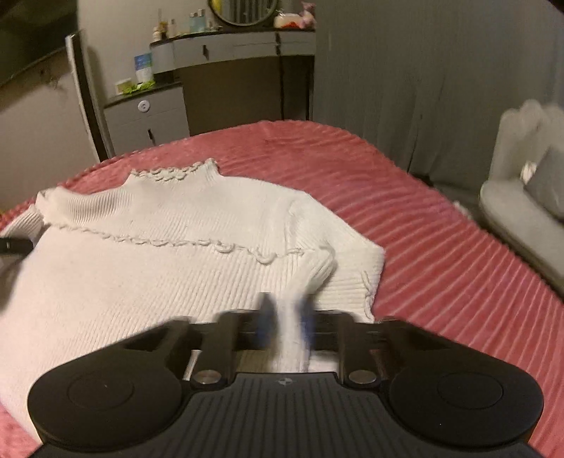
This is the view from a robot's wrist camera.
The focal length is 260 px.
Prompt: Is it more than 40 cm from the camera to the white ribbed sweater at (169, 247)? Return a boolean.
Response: False

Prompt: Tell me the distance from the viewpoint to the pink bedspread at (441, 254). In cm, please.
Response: 21.2 cm

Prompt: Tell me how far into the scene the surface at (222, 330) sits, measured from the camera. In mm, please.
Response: 81 mm

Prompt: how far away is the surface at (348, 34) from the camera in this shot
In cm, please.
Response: 88.5 cm

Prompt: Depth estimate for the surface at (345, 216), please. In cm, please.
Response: 24.5 cm

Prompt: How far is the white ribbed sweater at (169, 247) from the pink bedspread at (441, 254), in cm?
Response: 23.2 cm

